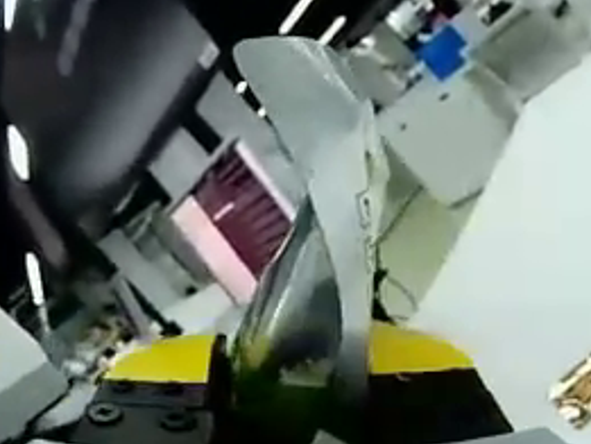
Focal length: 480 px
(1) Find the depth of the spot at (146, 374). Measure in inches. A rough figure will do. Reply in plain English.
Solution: From where the picture was taken, the spot at (146, 374) is about 4 in away.
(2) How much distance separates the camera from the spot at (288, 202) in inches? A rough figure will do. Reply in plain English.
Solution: From the viewpoint of this photo, the spot at (288, 202) is 23 in away.
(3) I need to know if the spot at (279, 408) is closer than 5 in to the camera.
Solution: Yes.
